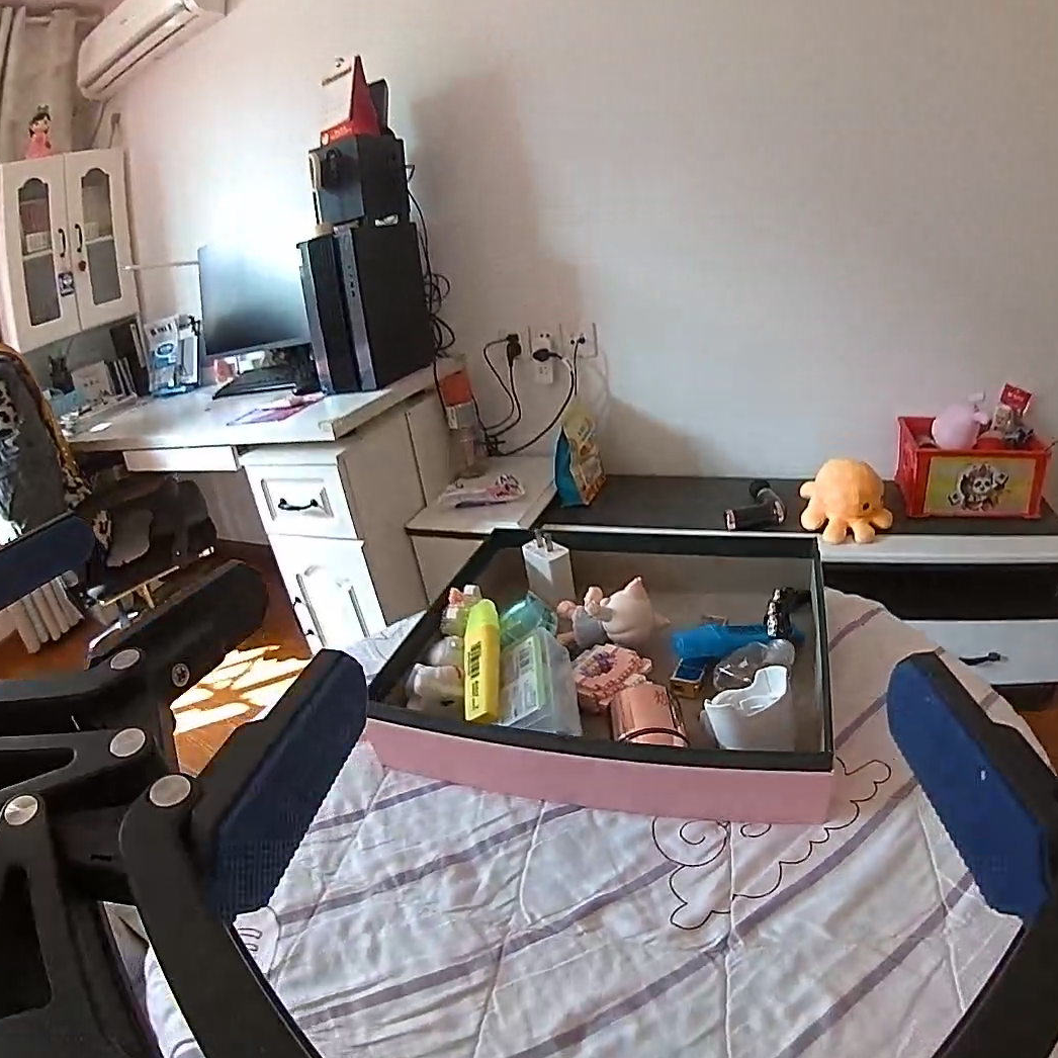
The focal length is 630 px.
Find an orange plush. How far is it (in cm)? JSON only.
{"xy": [845, 494], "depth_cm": 117.2}
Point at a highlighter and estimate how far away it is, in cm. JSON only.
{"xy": [485, 617], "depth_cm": 41.0}
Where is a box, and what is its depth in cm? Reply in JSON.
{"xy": [985, 479], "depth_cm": 116.3}
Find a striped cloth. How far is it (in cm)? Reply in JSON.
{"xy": [468, 946], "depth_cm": 23.7}
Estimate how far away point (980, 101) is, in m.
1.043
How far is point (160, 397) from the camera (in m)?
1.798
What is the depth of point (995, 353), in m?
1.253
